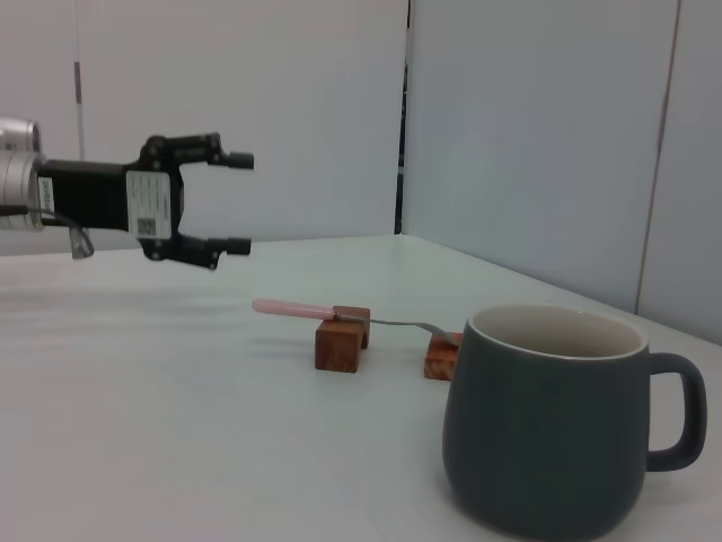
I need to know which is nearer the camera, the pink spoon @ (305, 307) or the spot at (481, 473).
spot at (481, 473)
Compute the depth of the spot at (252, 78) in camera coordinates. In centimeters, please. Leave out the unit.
81.6
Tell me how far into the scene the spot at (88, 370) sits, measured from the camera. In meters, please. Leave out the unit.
0.451
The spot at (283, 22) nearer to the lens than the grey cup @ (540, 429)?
no
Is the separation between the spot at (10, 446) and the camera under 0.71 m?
yes
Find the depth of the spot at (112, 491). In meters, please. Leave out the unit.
0.319
